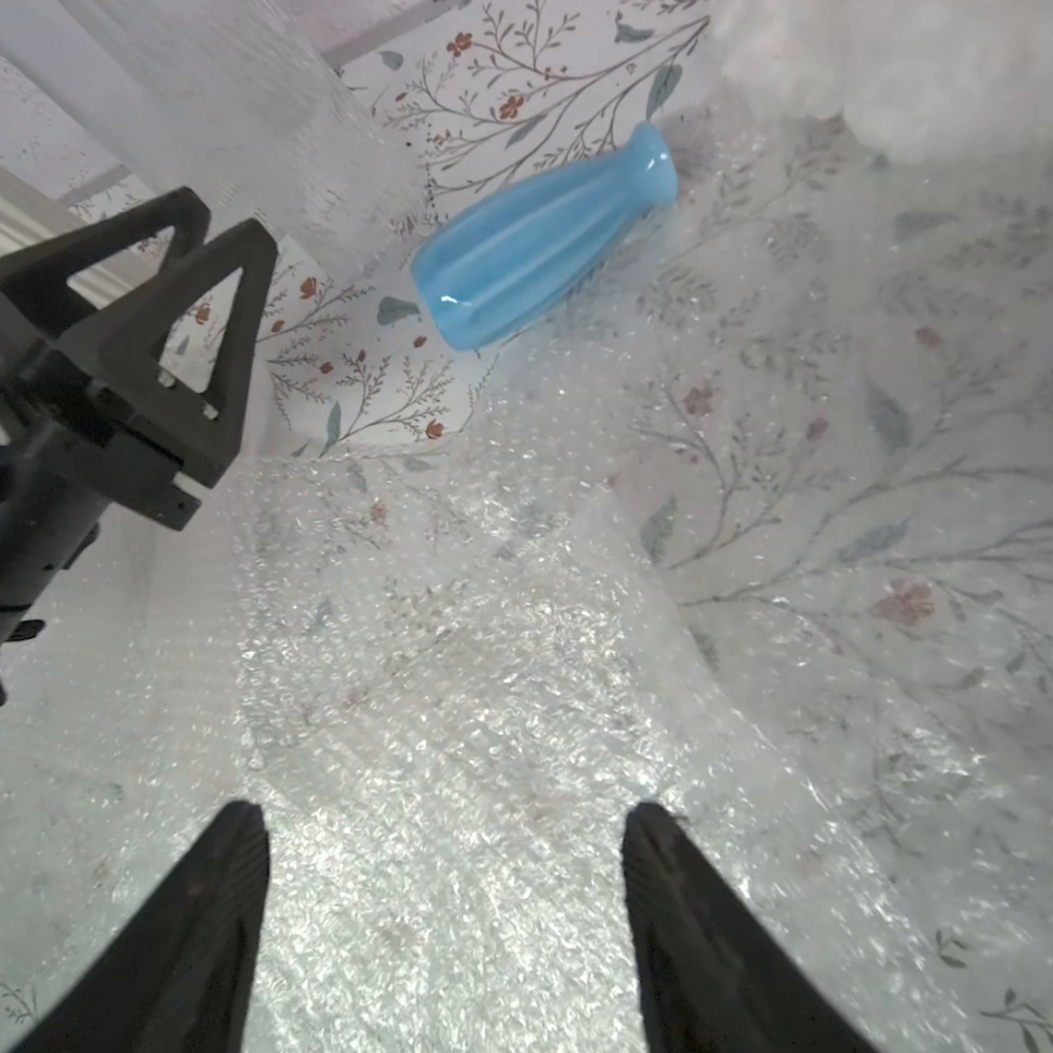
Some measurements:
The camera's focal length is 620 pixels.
Measured along its longest side, the light blue vase @ column 514, row 252 is about 13.3cm.
